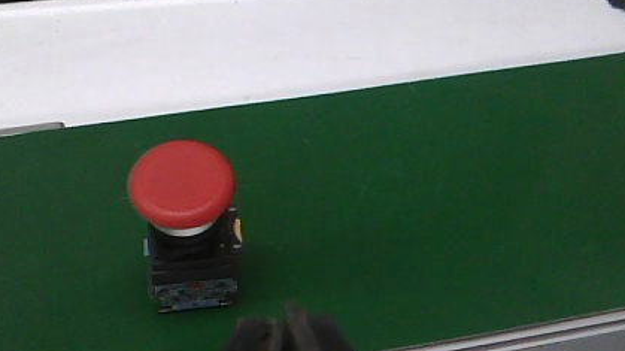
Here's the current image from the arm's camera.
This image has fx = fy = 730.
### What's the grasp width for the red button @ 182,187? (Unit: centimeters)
Measured across, the red button @ 182,187 comes to 3.7 centimeters.

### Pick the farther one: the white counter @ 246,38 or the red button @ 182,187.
Comparing the red button @ 182,187 and the white counter @ 246,38, the more distant object is the white counter.

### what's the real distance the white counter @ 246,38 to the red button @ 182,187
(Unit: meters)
The distance from the white counter @ 246,38 to the red button @ 182,187 is 0.272 meters.

